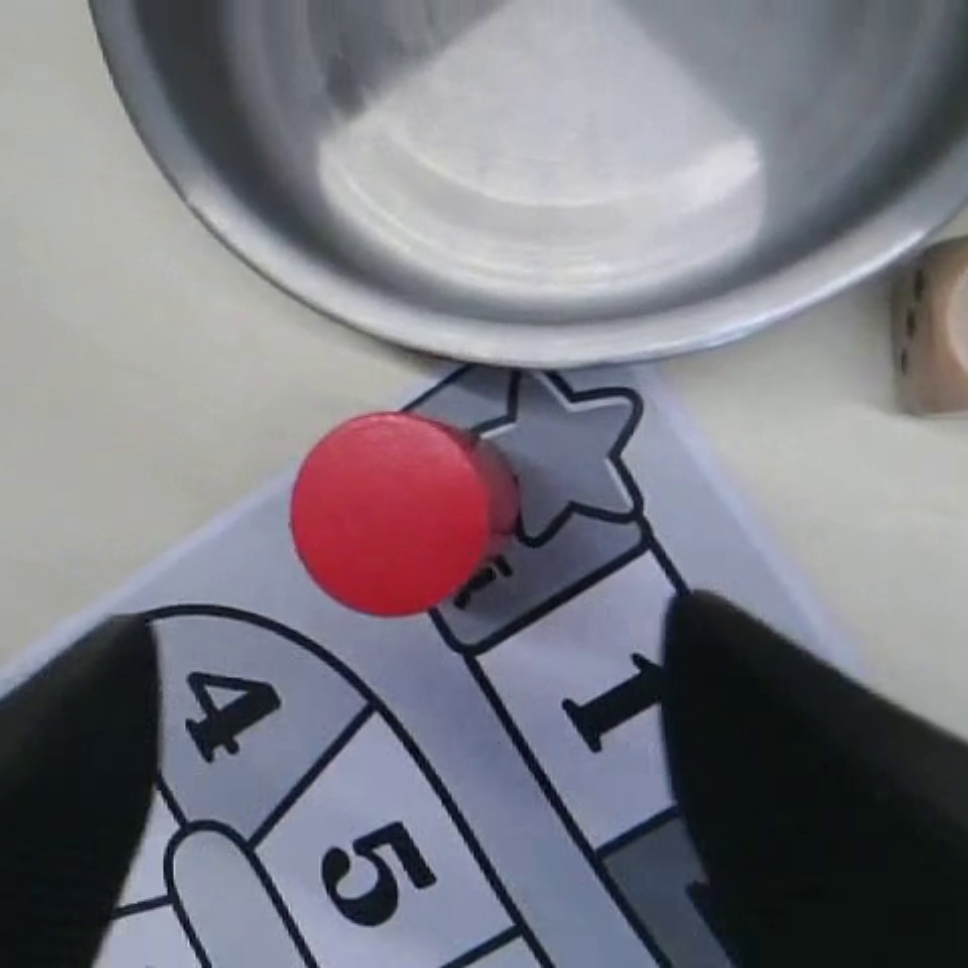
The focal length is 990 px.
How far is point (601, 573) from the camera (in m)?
0.208
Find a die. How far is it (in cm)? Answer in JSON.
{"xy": [960, 325], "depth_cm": 16.7}
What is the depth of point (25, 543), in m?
0.238
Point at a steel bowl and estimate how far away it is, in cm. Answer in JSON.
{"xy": [533, 325], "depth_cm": 17.2}
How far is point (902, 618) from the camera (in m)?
0.195
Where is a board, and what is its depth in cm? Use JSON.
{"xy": [333, 809], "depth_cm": 22.0}
